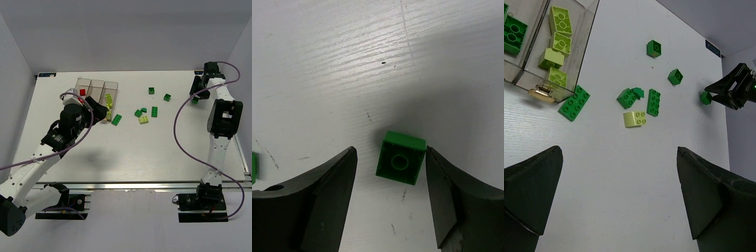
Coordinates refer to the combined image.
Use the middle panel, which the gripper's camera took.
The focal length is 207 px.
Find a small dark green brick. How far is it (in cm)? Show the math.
Position in the image: (400, 160)
Edges: (395, 180), (406, 135)
Size in the image = sqrt((406 - 395)^2 + (180 - 135)^2) = 46 px
True size ≈ 3.6 cm
Distance from the camera = focal length * true size / size in the image = 207 * 3.6 / 46 = 16.2 cm
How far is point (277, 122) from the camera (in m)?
0.18
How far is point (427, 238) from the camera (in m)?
0.21
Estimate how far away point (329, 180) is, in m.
0.09
